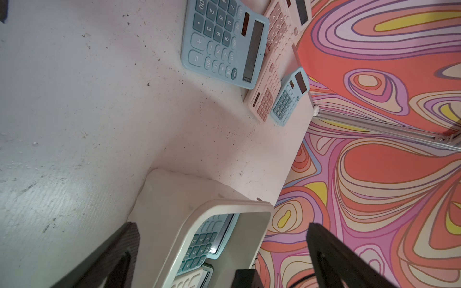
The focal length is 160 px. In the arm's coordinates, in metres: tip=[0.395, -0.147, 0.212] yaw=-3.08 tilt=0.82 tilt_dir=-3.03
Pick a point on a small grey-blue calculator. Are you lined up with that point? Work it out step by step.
Small grey-blue calculator: pixel (224, 36)
Going straight down, the gripper lands at: (125, 137)
Offset right in the image ≈ 0.165 m
Offset up in the image ≈ 0.120 m
Image right, in the arm's axes = (cos(yaw), sin(yaw)) = (cos(-3.08), sin(-3.08)) = (-0.998, -0.062)
Image up, in the arm's axes = (-sin(yaw), cos(yaw)) = (0.062, -0.998)
Move = offset right · image right + offset up · image up = 0.165 · (-0.998, -0.062) + 0.120 · (0.062, -0.998) = (-0.157, -0.130) m
New position = tip + move = (0.395, -0.147) + (-0.157, -0.130) = (0.238, -0.277) m
Distance to move = √((-0.157)² + (-0.130)²) = 0.204 m
Lined up (within 0.02 m)? 0.204 ≥ 0.02, so no
